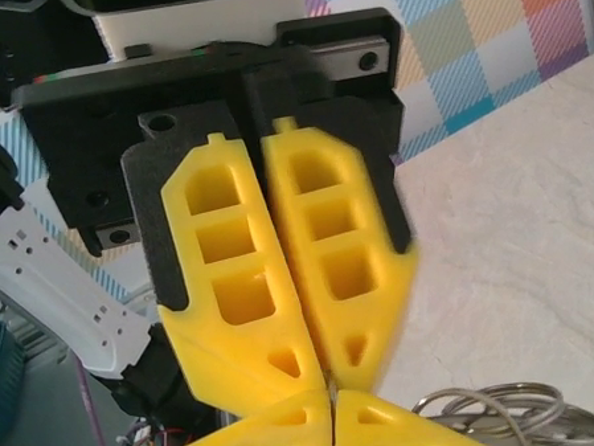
| front-most of the point at (408, 344), the point at (77, 76) | The point at (77, 76) |
| farther from lens, the point at (426, 245) or the point at (320, 289) | The point at (426, 245) |
| the point at (405, 219) camera range | 0.111 m |
| depth at the point at (93, 315) | 0.514 m |
